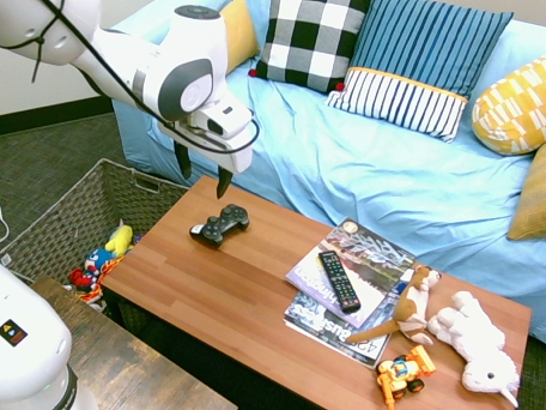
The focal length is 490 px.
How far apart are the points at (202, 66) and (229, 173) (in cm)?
24.9
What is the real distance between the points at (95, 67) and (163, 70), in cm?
17.6
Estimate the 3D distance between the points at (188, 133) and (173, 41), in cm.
20.9
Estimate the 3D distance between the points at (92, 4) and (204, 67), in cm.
25.3
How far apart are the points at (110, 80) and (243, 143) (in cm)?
23.7
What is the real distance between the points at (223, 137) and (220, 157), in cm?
5.8
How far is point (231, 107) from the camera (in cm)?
81.3
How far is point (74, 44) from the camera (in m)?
0.473
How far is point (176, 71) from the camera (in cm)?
67.8
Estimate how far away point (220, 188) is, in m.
0.934
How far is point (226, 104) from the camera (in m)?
0.812
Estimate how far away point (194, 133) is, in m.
0.871
